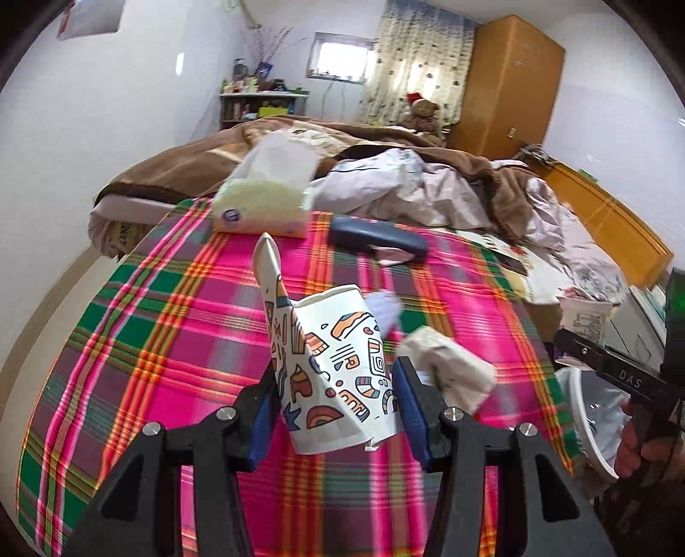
Input: Can you tell me which is farther away, the plaid table cloth at pixel (x=180, y=343) or the surface at (x=250, y=137)?
Output: The surface at (x=250, y=137)
Input: Where in the image can you see a crushed patterned paper cup?
Output: (x=330, y=369)
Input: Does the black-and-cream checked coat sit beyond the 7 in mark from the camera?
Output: Not in view
